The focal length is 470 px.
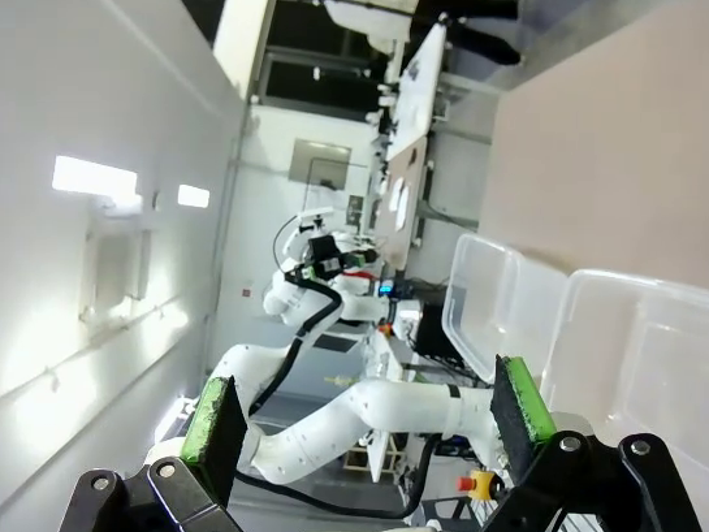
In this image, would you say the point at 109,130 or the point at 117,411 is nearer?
the point at 109,130

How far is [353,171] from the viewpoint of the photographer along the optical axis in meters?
5.14

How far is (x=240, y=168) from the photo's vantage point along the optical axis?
16.528 ft

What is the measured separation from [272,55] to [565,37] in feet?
11.22

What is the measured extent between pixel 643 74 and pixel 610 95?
0.08m

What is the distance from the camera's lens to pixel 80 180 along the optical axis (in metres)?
2.26

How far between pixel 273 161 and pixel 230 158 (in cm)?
49.9

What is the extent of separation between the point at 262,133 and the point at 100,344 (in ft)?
10.20

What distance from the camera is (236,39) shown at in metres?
4.41

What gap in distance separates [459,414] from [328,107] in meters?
4.59

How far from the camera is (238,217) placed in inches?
200.25

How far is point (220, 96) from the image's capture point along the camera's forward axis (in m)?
4.19

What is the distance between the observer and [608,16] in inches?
73.22

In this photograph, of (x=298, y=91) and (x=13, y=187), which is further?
(x=298, y=91)

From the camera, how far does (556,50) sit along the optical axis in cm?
242.4

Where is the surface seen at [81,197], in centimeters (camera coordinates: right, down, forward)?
(-150.6, -38.2, 229.0)

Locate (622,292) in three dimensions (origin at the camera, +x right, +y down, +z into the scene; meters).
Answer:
(0.347, 0.033, 0.545)

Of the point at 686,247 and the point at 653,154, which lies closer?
the point at 686,247

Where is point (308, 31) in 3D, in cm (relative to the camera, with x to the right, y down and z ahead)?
(-49.8, -259.1, 477.8)

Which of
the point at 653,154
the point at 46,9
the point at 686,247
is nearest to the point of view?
the point at 686,247

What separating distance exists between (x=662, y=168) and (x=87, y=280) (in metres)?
2.79

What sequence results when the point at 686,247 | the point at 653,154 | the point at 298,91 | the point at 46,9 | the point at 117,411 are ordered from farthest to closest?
the point at 298,91 → the point at 117,411 → the point at 46,9 → the point at 653,154 → the point at 686,247

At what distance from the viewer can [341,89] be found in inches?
196.79
